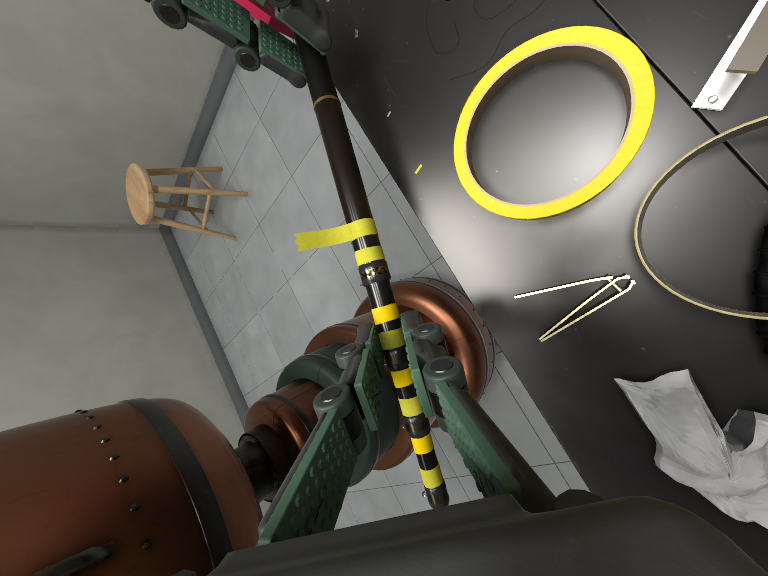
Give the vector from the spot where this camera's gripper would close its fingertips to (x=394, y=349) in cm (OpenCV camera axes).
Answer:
(0.1, 0.3, 0.4)

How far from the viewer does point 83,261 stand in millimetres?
1747

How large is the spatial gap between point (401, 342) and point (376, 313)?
0.02 m

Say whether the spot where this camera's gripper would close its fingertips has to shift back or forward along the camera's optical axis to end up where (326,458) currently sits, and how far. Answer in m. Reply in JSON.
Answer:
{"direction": "back", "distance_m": 0.079}

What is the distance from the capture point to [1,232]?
1.56 meters

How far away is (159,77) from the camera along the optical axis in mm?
1346

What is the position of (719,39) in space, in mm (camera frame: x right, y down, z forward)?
(143, -106, 116)

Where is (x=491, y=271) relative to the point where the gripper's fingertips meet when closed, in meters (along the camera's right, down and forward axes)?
(0.066, -0.047, 0.015)

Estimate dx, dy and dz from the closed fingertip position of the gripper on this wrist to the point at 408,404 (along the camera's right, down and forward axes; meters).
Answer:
(0.010, 0.037, 0.004)

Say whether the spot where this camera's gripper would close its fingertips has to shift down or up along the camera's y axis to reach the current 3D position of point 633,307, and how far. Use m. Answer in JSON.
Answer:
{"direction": "up", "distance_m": 0.025}

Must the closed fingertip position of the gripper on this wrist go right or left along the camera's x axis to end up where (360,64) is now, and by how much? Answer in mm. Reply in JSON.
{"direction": "left", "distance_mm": 24}

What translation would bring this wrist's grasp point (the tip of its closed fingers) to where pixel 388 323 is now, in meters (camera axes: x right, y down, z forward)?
(-0.003, -0.013, 0.005)

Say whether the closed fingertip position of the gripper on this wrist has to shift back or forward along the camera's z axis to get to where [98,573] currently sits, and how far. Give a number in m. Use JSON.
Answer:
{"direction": "forward", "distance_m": 0.044}

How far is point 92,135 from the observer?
4.650 ft

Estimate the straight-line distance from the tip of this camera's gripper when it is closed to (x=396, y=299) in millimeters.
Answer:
716

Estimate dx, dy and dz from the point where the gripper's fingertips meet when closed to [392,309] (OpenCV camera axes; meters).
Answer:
(0.000, -0.022, 0.007)

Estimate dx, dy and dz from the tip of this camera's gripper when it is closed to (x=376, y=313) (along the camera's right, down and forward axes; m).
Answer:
(-0.010, -0.019, 0.007)

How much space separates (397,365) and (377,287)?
51 millimetres

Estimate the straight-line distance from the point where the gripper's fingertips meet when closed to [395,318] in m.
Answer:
0.02
